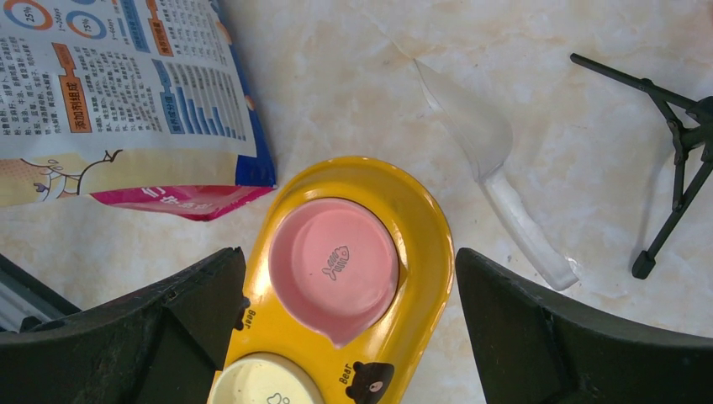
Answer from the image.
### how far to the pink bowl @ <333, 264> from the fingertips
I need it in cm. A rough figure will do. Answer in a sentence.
That's about 22 centimetres.

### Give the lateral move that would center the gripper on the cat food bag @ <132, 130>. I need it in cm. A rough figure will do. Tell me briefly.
Something like 16 centimetres left.

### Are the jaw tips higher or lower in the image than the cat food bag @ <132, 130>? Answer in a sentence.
In the image, the jaw tips appear lower than the cat food bag @ <132, 130>.

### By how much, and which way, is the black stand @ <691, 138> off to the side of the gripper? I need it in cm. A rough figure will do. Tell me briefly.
25 centimetres right to line up with the black stand @ <691, 138>.

